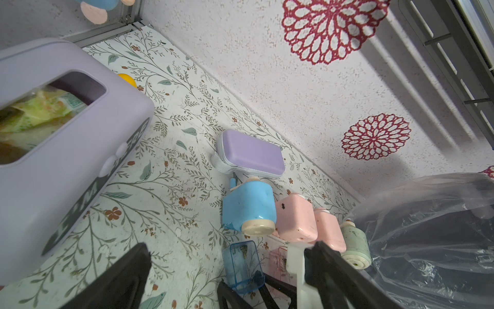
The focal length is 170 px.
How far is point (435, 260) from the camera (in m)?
0.303
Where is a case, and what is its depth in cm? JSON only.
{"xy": [252, 153], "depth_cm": 33.7}
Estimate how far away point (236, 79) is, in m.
0.502
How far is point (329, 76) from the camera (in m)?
0.445
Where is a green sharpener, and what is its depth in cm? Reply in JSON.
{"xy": [357, 244], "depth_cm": 33.9}
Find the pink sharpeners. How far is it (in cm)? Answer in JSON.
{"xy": [295, 219], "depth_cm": 28.2}
